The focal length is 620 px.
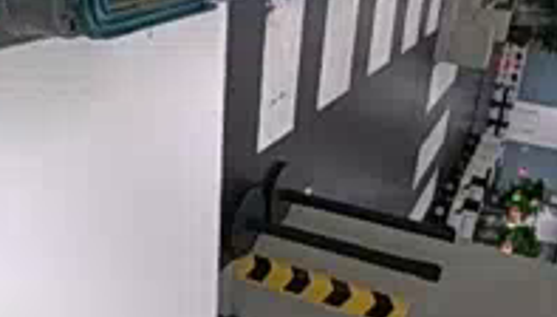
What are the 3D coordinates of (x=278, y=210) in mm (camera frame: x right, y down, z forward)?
(-1, 265, 3100)

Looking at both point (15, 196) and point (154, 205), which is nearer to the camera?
point (15, 196)

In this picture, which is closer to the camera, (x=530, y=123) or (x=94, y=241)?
(x=94, y=241)

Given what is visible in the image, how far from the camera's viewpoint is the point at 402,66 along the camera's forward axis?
5.126 metres

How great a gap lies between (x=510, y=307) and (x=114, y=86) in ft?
8.342

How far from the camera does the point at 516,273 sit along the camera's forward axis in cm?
294.3

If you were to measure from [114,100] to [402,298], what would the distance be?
7.717 ft

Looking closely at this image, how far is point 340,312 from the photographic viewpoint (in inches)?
106.59

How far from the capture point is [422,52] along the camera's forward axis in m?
5.875

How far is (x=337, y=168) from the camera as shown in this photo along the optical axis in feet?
13.208

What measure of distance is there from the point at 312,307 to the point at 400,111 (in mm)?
3064

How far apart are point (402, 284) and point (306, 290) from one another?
0.460 m

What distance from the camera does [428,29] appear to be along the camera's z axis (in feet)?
19.000

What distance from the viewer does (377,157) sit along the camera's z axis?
5091 mm

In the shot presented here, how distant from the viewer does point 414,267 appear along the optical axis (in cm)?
245.2

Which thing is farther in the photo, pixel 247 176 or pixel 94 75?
pixel 247 176

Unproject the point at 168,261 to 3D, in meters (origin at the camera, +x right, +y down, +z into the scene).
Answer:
(-0.122, 0.114, 0.676)

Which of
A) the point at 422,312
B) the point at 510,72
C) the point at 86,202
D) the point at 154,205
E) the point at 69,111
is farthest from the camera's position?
the point at 510,72

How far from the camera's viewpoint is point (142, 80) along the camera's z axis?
0.562 metres

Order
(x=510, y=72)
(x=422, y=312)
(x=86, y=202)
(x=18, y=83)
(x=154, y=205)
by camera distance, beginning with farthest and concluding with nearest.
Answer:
1. (x=510, y=72)
2. (x=422, y=312)
3. (x=154, y=205)
4. (x=86, y=202)
5. (x=18, y=83)

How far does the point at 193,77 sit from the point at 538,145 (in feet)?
48.122

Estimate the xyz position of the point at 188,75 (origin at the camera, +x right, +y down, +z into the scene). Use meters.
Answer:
(-0.093, -0.085, 0.629)

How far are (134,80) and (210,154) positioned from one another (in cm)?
18.0
